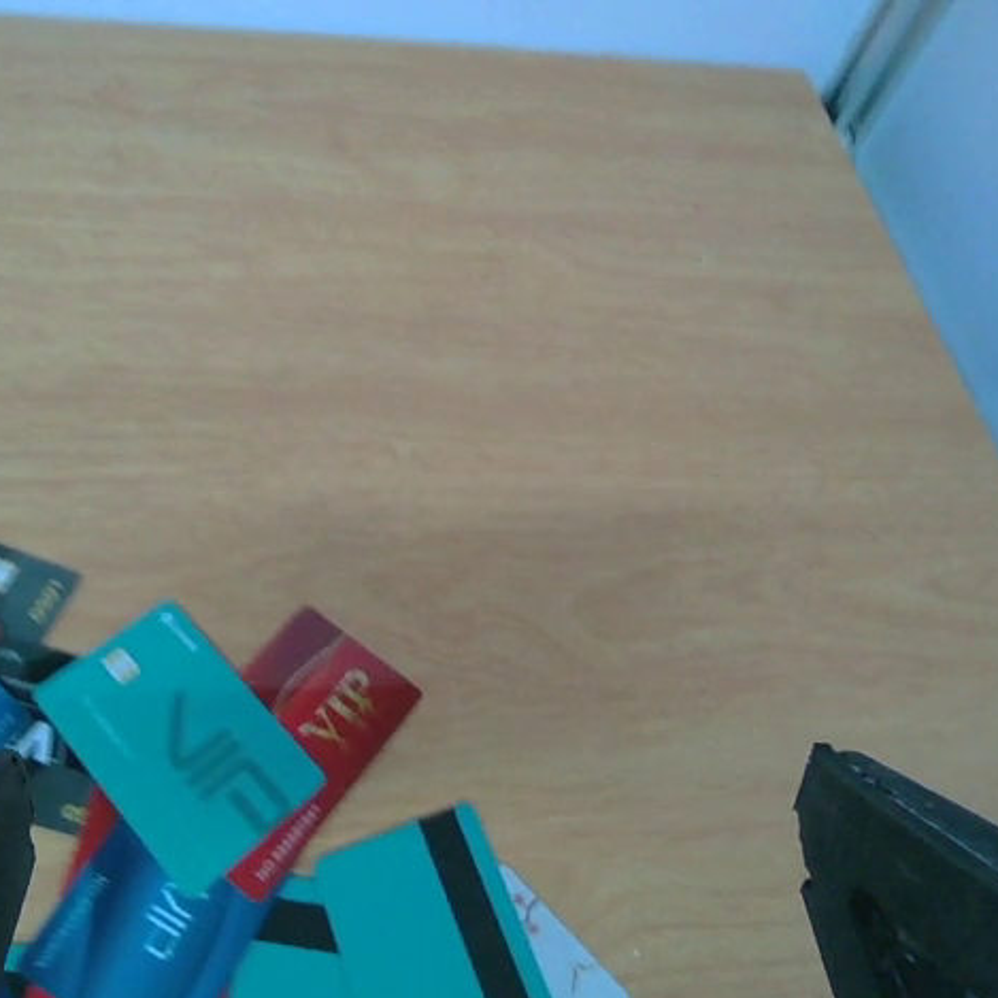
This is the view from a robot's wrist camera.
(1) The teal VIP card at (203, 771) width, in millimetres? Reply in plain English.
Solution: The width of the teal VIP card at (203, 771) is 53 mm.
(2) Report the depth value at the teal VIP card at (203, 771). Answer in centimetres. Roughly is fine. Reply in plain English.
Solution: The depth of the teal VIP card at (203, 771) is 26 cm.
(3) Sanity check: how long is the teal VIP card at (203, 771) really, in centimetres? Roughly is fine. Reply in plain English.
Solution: The length of the teal VIP card at (203, 771) is about 8 cm.
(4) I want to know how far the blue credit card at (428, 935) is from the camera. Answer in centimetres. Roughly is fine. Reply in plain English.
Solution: From where the picture was taken, the blue credit card at (428, 935) is about 25 cm away.
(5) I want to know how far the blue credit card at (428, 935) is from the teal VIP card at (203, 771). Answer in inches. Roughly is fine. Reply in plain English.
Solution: As the crow flies, the blue credit card at (428, 935) to the teal VIP card at (203, 771) is 3 in.
